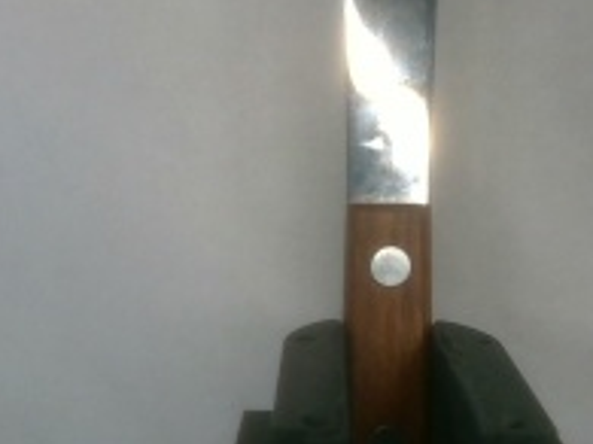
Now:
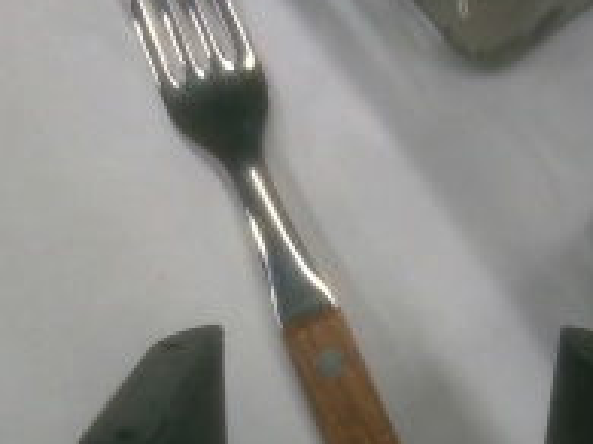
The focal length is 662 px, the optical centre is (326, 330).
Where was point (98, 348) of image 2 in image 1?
out of view
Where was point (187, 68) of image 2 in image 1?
out of view
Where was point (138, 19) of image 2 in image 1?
out of view
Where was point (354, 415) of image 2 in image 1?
out of view
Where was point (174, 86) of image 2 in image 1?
out of view
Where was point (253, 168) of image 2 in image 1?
out of view
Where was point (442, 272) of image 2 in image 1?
out of view
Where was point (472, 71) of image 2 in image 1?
out of view
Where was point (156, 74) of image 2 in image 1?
out of view
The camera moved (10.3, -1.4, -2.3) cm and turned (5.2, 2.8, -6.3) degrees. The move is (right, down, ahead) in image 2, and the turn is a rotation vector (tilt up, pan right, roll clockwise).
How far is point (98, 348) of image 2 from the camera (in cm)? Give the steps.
In image 1: out of view, so can't triangulate
Depth by eye ~ 14.9 cm
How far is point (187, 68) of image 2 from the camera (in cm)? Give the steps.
In image 1: out of view, so can't triangulate
Depth by eye ~ 15.5 cm
